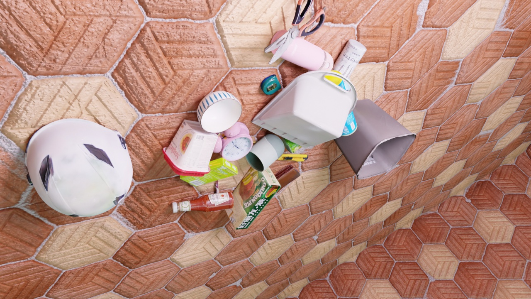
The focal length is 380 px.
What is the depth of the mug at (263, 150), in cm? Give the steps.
Edge pixels: (250, 165), (280, 139)
Physical size ~ 12.8 cm
Apparent size = sqrt((280 - 250)**2 + (165 - 139)**2) = 40 px
Distance = focal length * physical size / apparent size = 380 * 12.8 / 40 = 121.6 cm
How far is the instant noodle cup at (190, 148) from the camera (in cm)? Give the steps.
Edge pixels: (190, 120), (190, 176)
Physical size ~ 14.9 cm
Apparent size = 176 - 120 = 56 px
Distance = focal length * physical size / apparent size = 380 * 14.9 / 56 = 101.1 cm
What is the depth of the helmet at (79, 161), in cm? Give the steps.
Edge pixels: (25, 164), (132, 164)
Physical size ~ 24.7 cm
Apparent size = 132 - 25 = 107 px
Distance = focal length * physical size / apparent size = 380 * 24.7 / 107 = 87.7 cm
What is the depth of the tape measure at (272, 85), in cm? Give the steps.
Edge pixels: (261, 89), (279, 81)
Physical size ~ 5.4 cm
Apparent size = sqrt((279 - 261)**2 + (89 - 81)**2) = 20 px
Distance = focal length * physical size / apparent size = 380 * 5.4 / 20 = 102.6 cm
